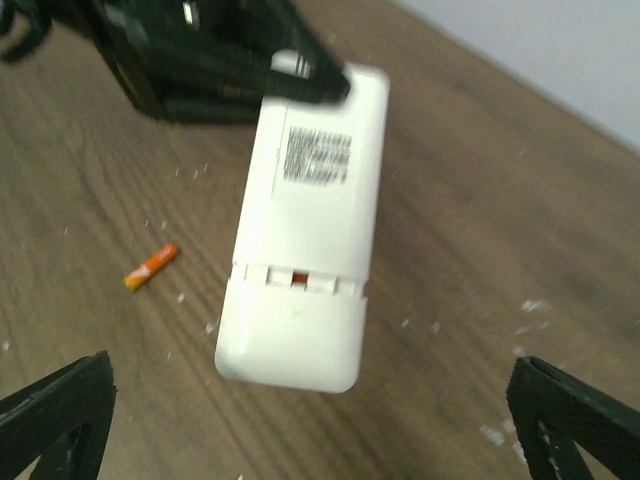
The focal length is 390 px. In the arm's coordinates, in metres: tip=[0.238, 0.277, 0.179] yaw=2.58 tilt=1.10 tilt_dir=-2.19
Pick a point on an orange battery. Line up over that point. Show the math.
Orange battery: pixel (170, 250)
Where the gripper would land: (289, 470)
Error right in the image ≈ -0.099 m
Error up in the image ≈ 0.140 m
Image right, in the arm's axes = (cos(yaw), sin(yaw)) = (cos(2.58), sin(2.58)) = (-0.846, 0.533)
Image up, in the arm's axes = (-sin(yaw), cos(yaw)) = (-0.533, -0.846)
Move = error right × image right + error up × image up = -0.099 × (-0.846, 0.533) + 0.140 × (-0.533, -0.846) = (0.009, -0.171) m
Goal = tip + move = (0.238, 0.277) + (0.009, -0.171) = (0.247, 0.106) m
Distance to move = √(0.009² + (-0.171)²) = 0.171 m
Lined up already (within 0.02 m)? 0.171 ≥ 0.02, so no
